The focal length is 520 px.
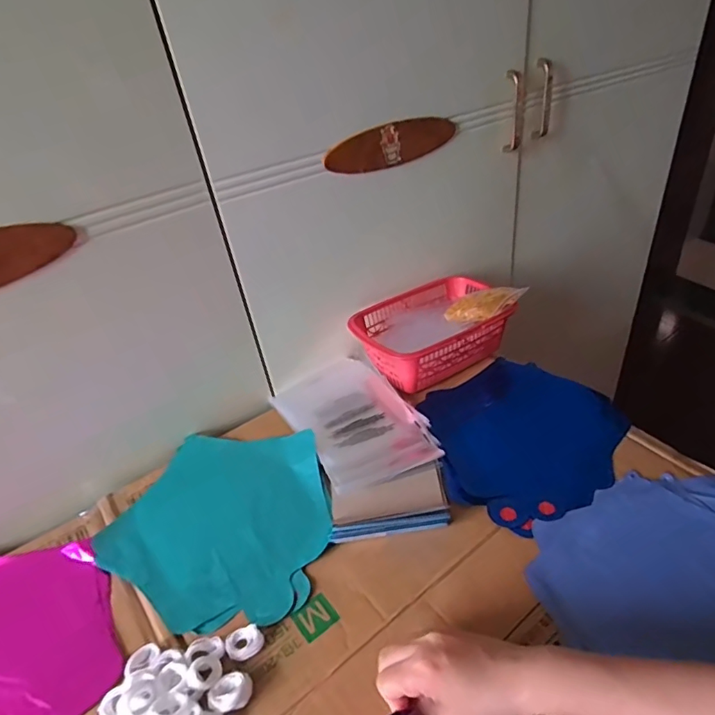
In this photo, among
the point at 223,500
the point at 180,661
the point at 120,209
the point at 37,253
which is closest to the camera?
the point at 180,661

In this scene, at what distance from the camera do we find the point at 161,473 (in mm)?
647

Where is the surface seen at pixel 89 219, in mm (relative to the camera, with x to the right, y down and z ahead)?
(-308, -159, 658)

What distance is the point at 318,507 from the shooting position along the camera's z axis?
1.831 ft

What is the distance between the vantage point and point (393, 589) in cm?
47.3

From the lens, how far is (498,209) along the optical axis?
0.82m

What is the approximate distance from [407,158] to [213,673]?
59.4cm

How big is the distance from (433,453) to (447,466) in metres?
0.02

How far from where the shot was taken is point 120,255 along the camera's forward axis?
669 millimetres

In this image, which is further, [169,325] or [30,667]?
[169,325]

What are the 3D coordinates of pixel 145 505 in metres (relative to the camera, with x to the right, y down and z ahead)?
(-0.231, 0.166, 0.606)

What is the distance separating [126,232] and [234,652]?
19.13 inches

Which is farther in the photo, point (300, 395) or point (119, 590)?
point (300, 395)

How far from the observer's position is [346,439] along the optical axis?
0.62 m

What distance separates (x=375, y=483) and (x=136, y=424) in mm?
320

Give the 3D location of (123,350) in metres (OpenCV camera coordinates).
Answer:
(-0.280, -0.007, 0.677)

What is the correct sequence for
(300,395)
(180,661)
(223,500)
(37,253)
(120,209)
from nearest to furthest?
(180,661) → (37,253) → (223,500) → (120,209) → (300,395)

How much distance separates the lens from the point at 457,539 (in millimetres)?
500

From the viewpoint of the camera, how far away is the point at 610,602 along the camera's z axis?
0.45 meters

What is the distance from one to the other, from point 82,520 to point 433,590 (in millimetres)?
397

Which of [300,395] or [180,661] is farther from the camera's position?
[300,395]

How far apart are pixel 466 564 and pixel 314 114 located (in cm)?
67.6

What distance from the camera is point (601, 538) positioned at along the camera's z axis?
0.48m
